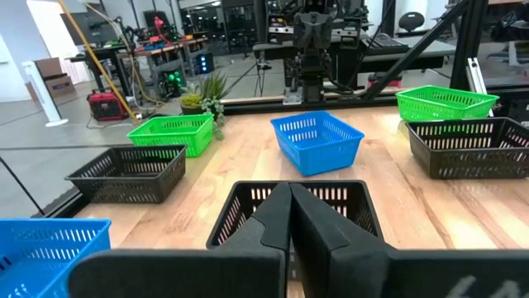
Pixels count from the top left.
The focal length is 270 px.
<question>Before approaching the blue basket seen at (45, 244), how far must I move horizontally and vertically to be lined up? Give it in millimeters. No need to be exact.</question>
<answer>left by 267, then down by 150</answer>
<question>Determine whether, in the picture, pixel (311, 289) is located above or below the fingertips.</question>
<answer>Below.</answer>
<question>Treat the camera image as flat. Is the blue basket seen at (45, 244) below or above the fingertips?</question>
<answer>Below.</answer>
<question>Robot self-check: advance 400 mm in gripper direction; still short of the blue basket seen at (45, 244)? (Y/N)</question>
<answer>N.</answer>
